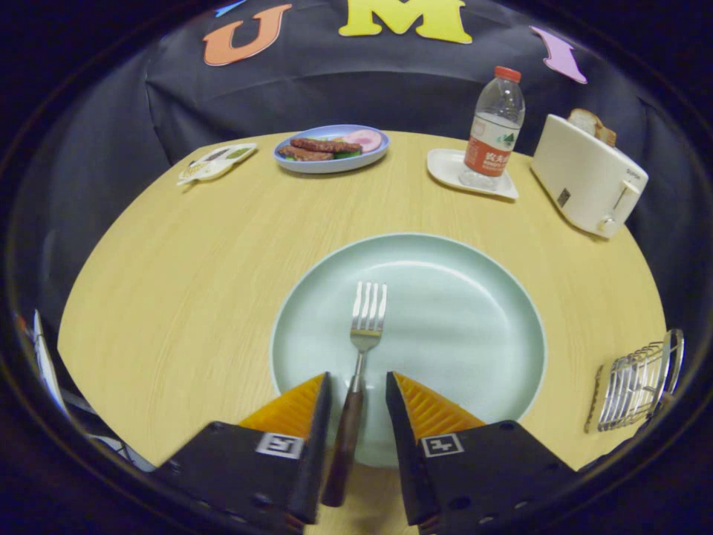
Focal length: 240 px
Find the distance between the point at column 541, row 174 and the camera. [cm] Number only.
30.4

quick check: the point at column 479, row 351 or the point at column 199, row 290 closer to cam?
point at column 479, row 351

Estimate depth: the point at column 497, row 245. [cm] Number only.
23.5

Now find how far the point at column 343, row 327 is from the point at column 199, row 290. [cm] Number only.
15.6

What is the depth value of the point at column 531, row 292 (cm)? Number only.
19.4

